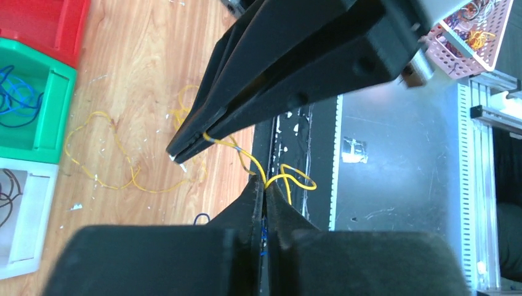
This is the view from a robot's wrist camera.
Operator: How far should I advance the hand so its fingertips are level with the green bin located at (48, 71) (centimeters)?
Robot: About 19 cm.
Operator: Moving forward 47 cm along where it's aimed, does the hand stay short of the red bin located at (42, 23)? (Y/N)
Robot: N.
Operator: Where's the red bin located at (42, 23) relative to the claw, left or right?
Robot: Left.
